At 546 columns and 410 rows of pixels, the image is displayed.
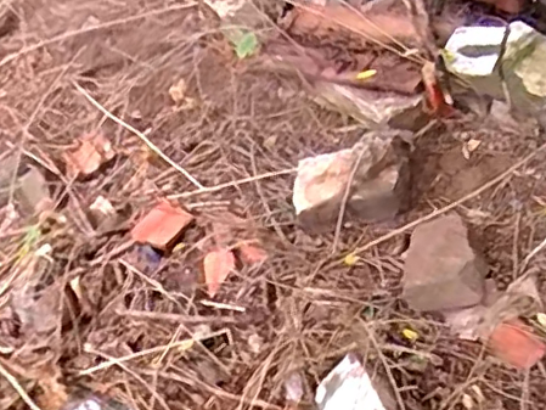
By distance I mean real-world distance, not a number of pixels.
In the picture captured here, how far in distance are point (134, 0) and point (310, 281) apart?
121.2 cm

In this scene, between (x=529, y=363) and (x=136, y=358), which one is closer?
(x=529, y=363)

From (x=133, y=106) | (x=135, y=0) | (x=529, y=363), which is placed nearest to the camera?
(x=529, y=363)

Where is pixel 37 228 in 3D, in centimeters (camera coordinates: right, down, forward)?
(-40.6, 4.0, 128.0)

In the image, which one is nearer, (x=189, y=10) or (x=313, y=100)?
(x=313, y=100)

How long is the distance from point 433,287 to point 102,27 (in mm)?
1287

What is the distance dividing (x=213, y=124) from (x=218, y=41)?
254 millimetres

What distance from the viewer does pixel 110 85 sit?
4.915 ft

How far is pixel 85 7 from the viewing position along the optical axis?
1966 mm

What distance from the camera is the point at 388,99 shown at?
3.558ft

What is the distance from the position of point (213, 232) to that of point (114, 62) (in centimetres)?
64.3

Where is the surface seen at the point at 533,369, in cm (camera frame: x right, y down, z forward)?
(29.7, 18.9, 75.1)

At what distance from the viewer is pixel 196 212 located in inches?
46.23

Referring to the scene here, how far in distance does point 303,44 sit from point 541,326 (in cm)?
70.4

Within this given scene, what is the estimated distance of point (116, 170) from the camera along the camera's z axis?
1.348m

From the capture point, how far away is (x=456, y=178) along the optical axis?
995 millimetres

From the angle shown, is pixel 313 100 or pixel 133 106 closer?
pixel 313 100

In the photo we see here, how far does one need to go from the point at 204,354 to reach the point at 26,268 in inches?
15.52

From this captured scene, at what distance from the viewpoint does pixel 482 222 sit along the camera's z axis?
915 mm

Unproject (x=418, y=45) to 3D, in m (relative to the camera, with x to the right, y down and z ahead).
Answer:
(0.232, -0.255, 1.073)

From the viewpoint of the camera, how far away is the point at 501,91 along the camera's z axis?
3.203 feet

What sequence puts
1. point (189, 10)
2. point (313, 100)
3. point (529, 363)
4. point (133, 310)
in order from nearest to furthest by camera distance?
1. point (529, 363)
2. point (133, 310)
3. point (313, 100)
4. point (189, 10)

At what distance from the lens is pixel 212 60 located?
56.36 inches
